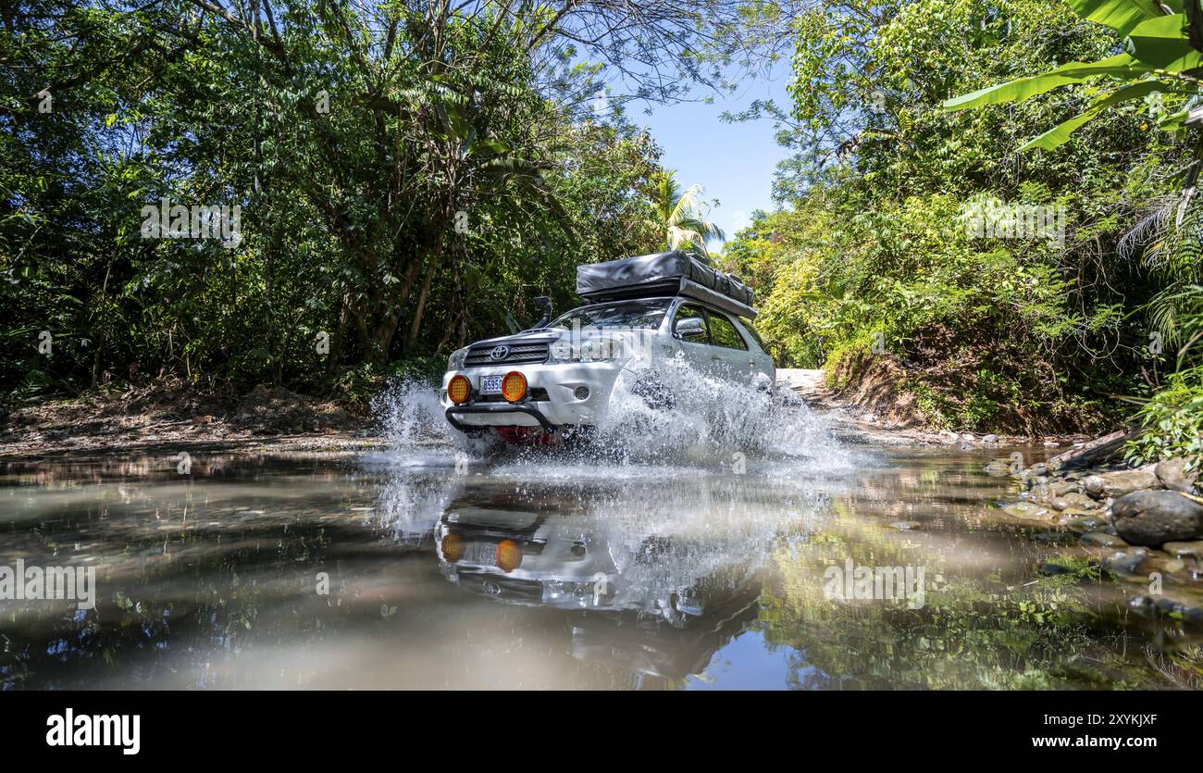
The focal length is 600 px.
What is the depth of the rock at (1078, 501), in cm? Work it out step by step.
Edges: (1051, 503), (1098, 502)
Actual size ~ 30.4 cm
Apparent size = sqrt((1098 - 1051)**2 + (503 - 502)**2) = 47 px
Distance from the camera = focal length * actual size / apparent size = 600 * 30.4 / 47 = 388.1 cm
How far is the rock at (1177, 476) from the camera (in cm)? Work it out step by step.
Edges: (1154, 474), (1196, 474)
Actual size ~ 25.0 cm
Apparent size = 1196 - 1154 = 42 px
Distance from the camera = focal length * actual size / apparent size = 600 * 25.0 / 42 = 357.1 cm
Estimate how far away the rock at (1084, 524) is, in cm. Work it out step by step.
Edges: (1058, 523), (1109, 523)
Actual size ~ 29.3 cm
Apparent size = 1109 - 1058 = 51 px
Distance from the camera = focal length * actual size / apparent size = 600 * 29.3 / 51 = 344.7 cm
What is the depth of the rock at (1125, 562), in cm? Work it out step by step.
Edges: (1101, 564), (1149, 560)
Actual size ~ 21.2 cm
Apparent size = sqrt((1149 - 1101)**2 + (564 - 560)**2) = 48 px
Distance from the camera = focal length * actual size / apparent size = 600 * 21.2 / 48 = 265.0 cm
